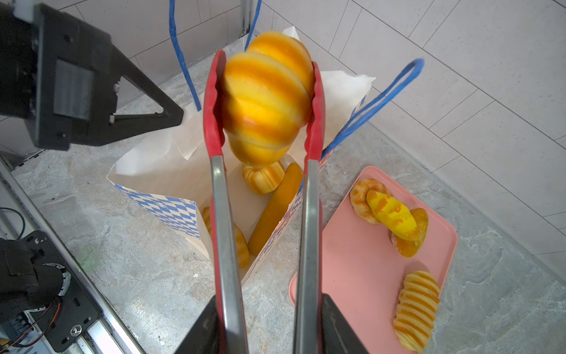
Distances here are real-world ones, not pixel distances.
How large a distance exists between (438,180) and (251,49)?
659 millimetres

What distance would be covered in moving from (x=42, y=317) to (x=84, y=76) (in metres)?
0.425

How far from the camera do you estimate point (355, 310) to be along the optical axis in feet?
1.337

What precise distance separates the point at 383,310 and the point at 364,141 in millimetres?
390

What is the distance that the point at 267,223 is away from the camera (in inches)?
16.25

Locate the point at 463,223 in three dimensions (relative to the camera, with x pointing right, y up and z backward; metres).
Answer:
(0.457, -0.114, -0.549)

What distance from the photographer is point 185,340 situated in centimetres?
6.2

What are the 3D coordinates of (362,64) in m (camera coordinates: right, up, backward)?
(0.208, 0.273, -0.573)

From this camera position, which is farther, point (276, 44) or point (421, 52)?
point (421, 52)

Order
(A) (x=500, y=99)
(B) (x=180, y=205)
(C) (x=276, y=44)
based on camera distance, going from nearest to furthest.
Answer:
1. (C) (x=276, y=44)
2. (B) (x=180, y=205)
3. (A) (x=500, y=99)

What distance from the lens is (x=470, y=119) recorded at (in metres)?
0.497

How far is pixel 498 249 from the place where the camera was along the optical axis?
539mm

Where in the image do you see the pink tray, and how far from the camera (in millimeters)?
(345, 255), 449 millimeters

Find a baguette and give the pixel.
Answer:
[274,210]

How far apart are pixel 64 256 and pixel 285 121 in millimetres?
494

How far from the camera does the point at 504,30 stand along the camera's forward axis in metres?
0.396

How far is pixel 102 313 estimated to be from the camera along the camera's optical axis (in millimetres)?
321

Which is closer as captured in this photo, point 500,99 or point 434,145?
point 500,99

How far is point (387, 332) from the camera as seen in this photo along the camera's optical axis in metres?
0.404
